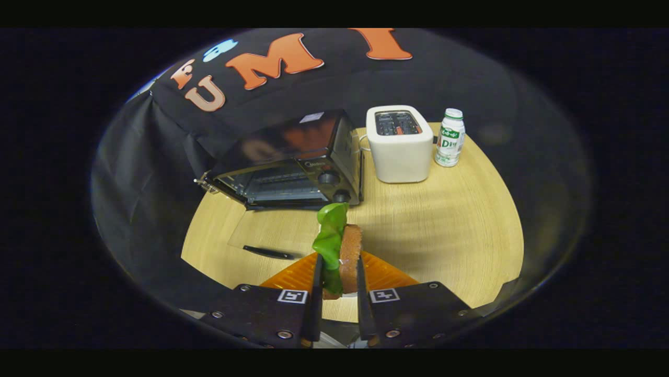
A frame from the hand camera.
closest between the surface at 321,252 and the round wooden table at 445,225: surface at 321,252
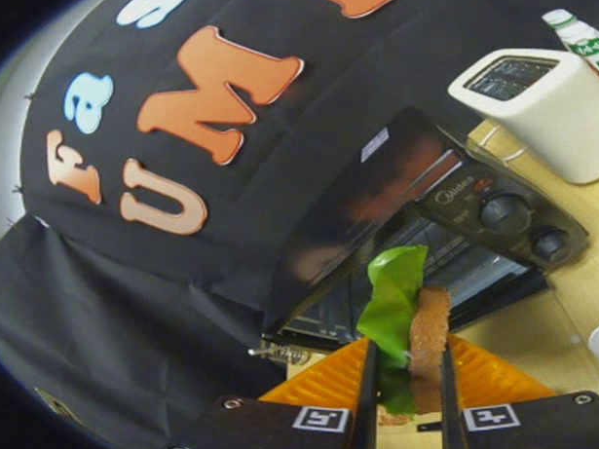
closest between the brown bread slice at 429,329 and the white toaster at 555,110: brown bread slice
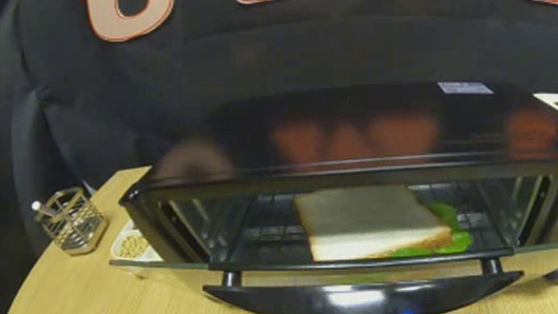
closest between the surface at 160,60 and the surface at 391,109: surface at 391,109
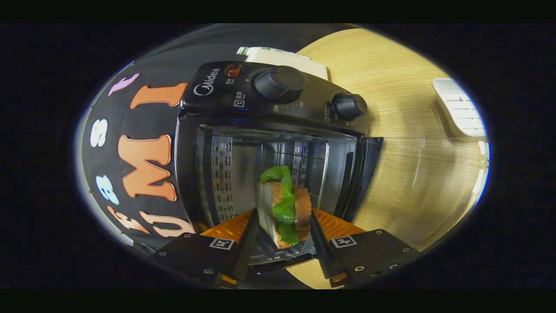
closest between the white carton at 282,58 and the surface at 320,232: surface at 320,232
